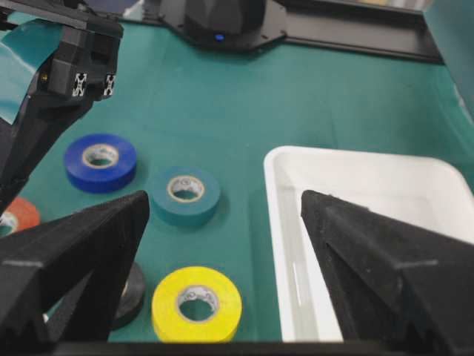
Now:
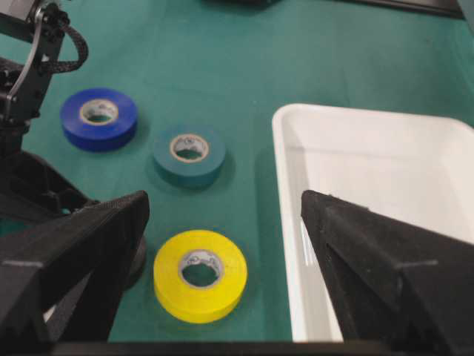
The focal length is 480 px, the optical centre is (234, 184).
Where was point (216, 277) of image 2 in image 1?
[212, 312]
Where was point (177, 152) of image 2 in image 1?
[174, 193]
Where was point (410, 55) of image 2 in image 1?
[394, 99]
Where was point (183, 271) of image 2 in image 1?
[180, 306]
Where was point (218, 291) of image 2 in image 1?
[213, 324]
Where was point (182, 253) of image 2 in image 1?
[180, 288]
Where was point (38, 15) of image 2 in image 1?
moved
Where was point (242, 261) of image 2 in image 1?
[237, 296]
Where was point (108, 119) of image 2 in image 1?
[109, 162]
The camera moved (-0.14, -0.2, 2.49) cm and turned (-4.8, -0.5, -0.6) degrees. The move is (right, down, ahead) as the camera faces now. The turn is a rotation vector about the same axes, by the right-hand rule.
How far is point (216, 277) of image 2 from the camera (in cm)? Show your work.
In image 1: (212, 312)
Lens distortion: small
With the camera's turn undone = (212, 312) rotated by (4.8, 0.5, 0.6) degrees = (215, 270)
Shift in y = 270 − 277 = -7 px, too small to triangulate
Depth by eye ≈ 39.6 cm
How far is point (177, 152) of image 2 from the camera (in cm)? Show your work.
In image 1: (174, 193)
Lens distortion: small
With the camera's turn undone = (174, 193) rotated by (4.8, 0.5, 0.6) degrees = (178, 152)
Shift in x = 178 − 177 = 1 px, too small to triangulate
Depth by eye ≈ 47.4 cm
